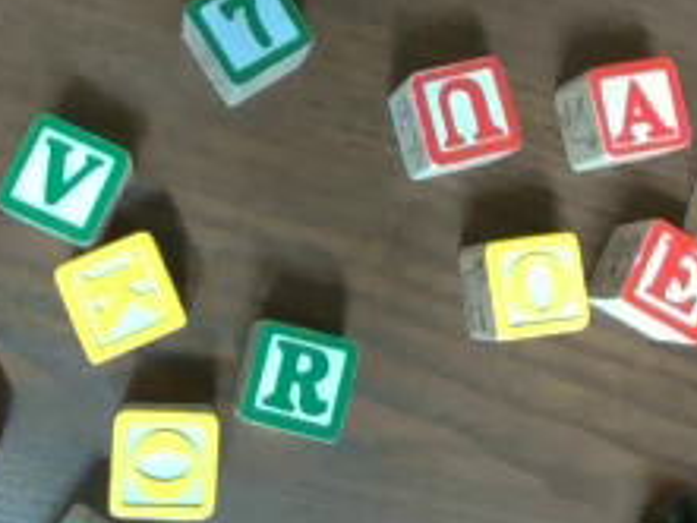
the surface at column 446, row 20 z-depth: 0.35 meters
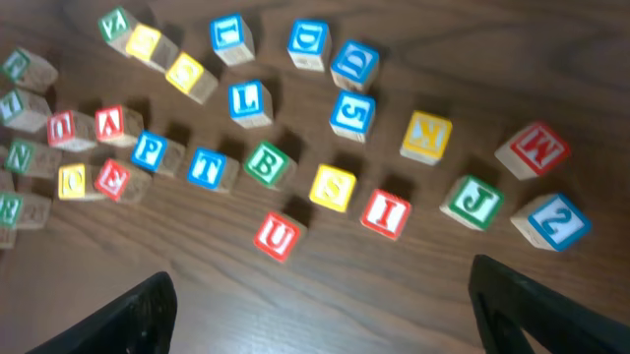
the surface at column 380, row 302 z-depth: 0.26 meters
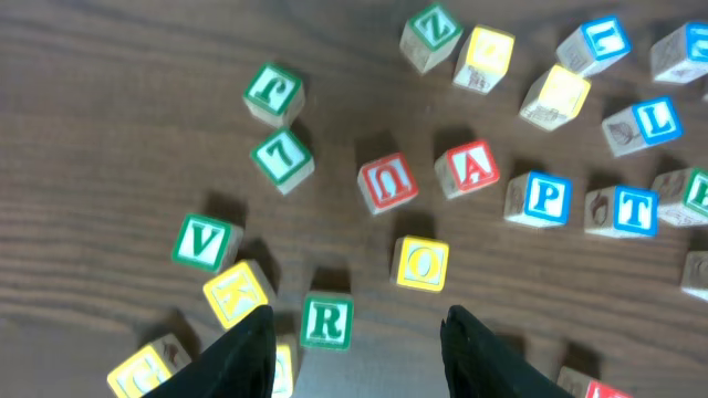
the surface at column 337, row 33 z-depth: 0.28 meters
